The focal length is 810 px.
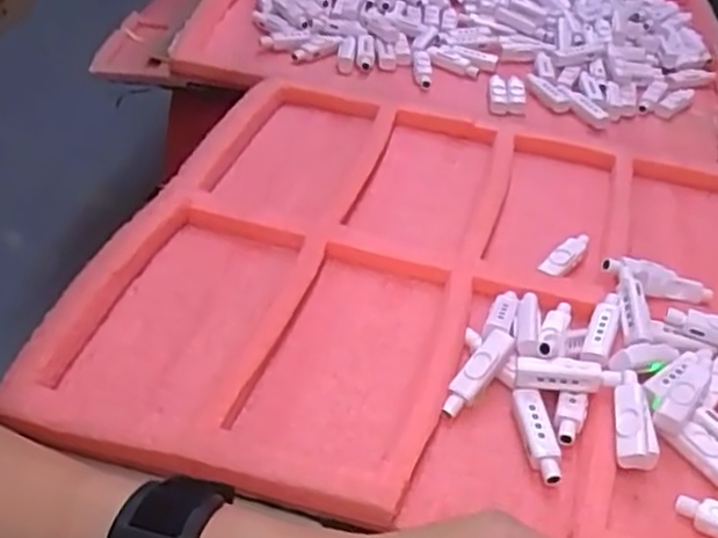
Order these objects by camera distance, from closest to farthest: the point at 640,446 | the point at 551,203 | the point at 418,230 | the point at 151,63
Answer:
the point at 640,446
the point at 418,230
the point at 551,203
the point at 151,63

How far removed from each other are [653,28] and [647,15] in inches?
1.17

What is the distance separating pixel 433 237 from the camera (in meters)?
0.54

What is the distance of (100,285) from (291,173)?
170 mm

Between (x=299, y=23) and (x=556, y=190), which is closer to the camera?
(x=556, y=190)

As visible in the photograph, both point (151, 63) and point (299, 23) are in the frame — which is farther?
point (151, 63)

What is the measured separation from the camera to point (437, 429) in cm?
41.9

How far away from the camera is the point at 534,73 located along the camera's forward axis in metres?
0.73

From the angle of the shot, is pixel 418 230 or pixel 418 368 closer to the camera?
pixel 418 368

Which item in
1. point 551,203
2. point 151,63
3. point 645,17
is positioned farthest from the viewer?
point 151,63

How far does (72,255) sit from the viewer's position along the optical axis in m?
1.61

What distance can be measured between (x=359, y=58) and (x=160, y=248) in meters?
0.30

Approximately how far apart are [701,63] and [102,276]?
0.59 meters

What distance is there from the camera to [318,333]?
47.6 centimetres

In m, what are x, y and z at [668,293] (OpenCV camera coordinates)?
(0.194, 0.016, 0.491)

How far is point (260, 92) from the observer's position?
0.66 meters

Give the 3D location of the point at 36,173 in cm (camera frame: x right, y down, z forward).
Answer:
(-71.2, -21.2, 186.9)

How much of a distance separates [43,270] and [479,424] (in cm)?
139.4

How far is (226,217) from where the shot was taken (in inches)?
20.91

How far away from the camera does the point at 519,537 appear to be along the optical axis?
0.31 m

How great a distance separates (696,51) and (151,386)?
62.3 centimetres

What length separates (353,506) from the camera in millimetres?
372

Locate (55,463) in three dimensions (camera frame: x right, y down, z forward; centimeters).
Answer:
(-12.9, 8.3, 35.6)
